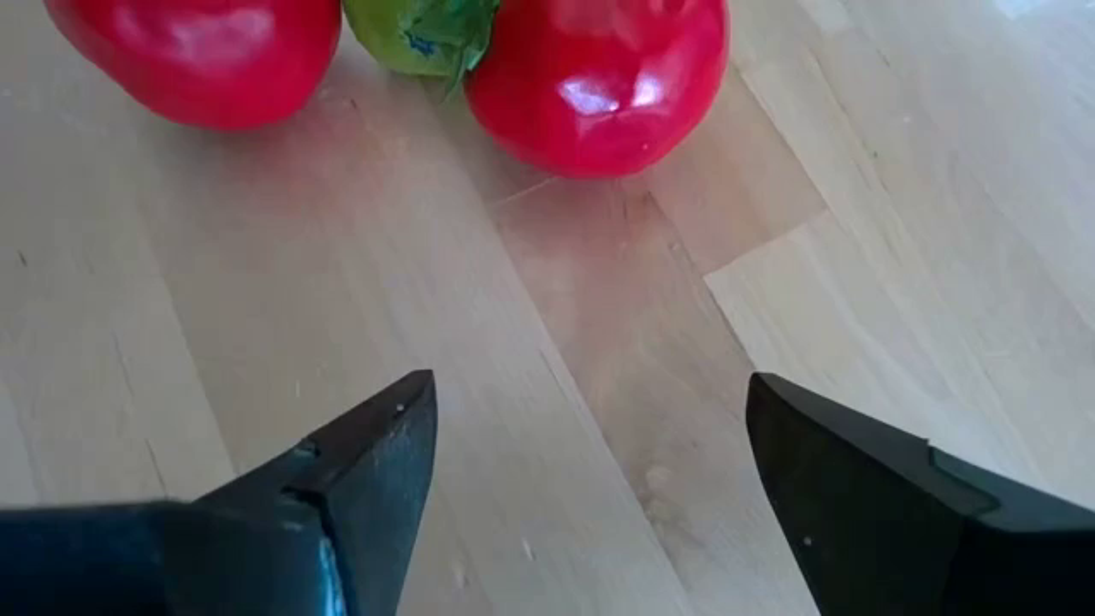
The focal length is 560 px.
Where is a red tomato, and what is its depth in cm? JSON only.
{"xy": [591, 86], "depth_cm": 12.9}
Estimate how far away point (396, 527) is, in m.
0.08
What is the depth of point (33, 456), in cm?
14.9
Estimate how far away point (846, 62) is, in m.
0.18
